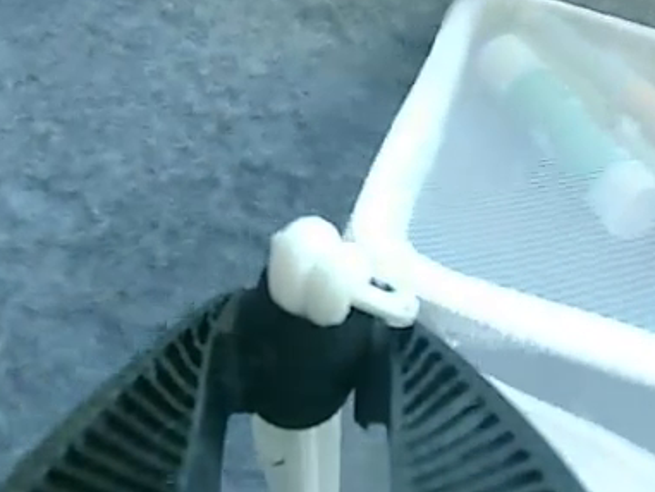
Q1. Give me the depth of the green glue stick.
A1. 25.6cm

Q2. What would a ruler say the green glue stick is, lengthwise?
A2. 8.9cm

